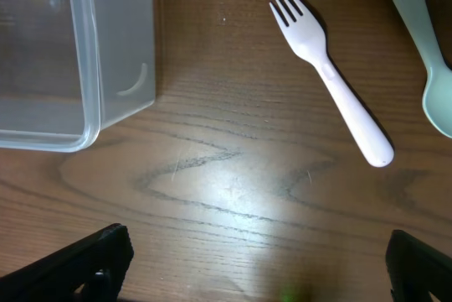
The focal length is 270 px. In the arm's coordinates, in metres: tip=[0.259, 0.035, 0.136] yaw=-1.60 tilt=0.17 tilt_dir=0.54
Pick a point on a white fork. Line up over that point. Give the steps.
White fork: at (304, 34)
Going straight down, the gripper lands at: (271, 142)
Offset right in the picture ≈ 0.023 m
Offset up in the picture ≈ 0.086 m
Picture right, in the arm's axes = (cos(yaw), sin(yaw)) = (cos(-1.60), sin(-1.60)) = (-0.029, -1.000)
Picture up, in the arm's axes = (-sin(yaw), cos(yaw)) = (1.000, -0.029)
Move = offset right · picture right + offset up · picture up = 0.023 · (-0.029, -1.000) + 0.086 · (1.000, -0.029) = (0.085, -0.025) m
New position = tip + move = (0.259, 0.035) + (0.085, -0.025) = (0.344, 0.010) m
Distance to move = √(0.085² + (-0.025)²) = 0.089 m
Lined up to begin with (within 0.02 m)? 0.089 ≥ 0.02, so no
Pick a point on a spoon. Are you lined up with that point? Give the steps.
Spoon: at (447, 99)
Going straight down, the gripper lands at: (271, 142)
Offset right in the picture ≈ 0.131 m
Offset up in the picture ≈ 0.041 m
Picture right, in the arm's axes = (cos(yaw), sin(yaw)) = (cos(-1.60), sin(-1.60)) = (-0.029, -1.000)
Picture up, in the arm's axes = (-sin(yaw), cos(yaw)) = (1.000, -0.029)
Move = offset right · picture right + offset up · picture up = 0.131 · (-0.029, -1.000) + 0.041 · (1.000, -0.029) = (0.037, -0.132) m
New position = tip + move = (0.259, 0.035) + (0.037, -0.132) = (0.296, -0.097) m
Distance to move = √(0.037² + (-0.132)²) = 0.137 m
Lined up (within 0.02 m)? 0.137 ≥ 0.02, so no
